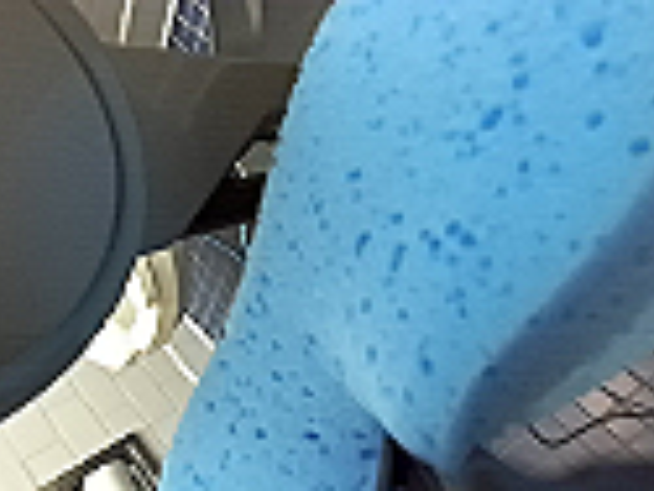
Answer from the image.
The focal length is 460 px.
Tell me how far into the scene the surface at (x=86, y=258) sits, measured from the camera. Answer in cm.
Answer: 12.6
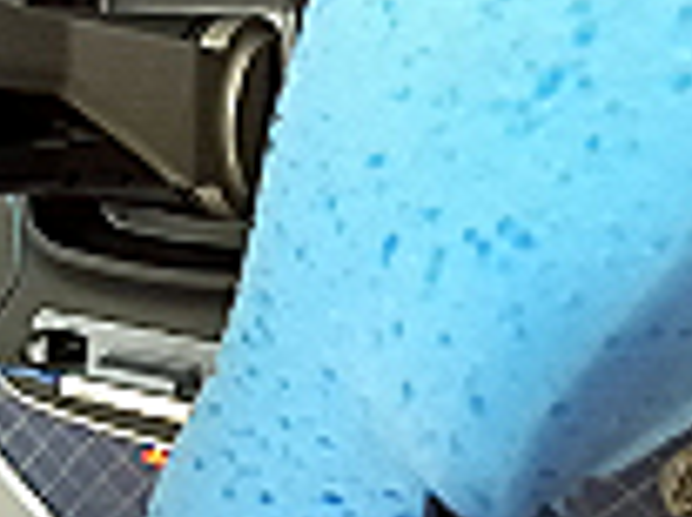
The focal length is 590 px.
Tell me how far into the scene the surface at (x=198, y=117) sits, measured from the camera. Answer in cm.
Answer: 29.4
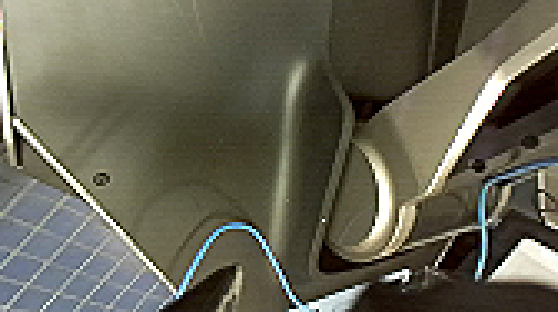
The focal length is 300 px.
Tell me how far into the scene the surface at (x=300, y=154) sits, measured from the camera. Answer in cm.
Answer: 26.5
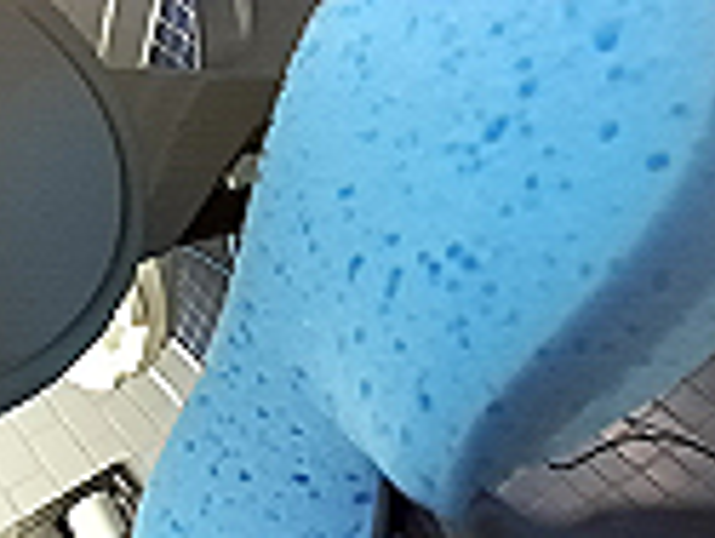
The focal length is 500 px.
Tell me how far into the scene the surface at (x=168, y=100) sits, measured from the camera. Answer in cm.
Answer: 20.9
